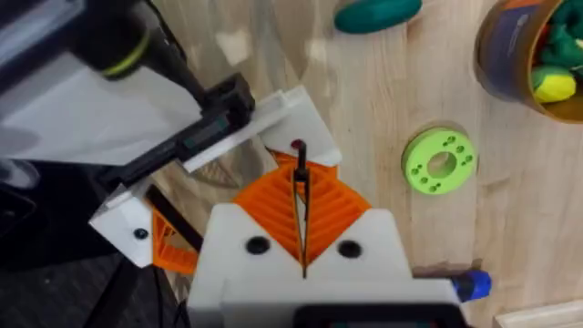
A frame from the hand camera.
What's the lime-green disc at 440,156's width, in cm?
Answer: 8.8 centimeters.
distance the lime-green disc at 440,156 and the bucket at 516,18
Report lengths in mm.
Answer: 174 millimeters.
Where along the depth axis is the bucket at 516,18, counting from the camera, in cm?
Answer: 31.2 centimeters.
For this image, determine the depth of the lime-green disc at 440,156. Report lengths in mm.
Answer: 428 millimeters.
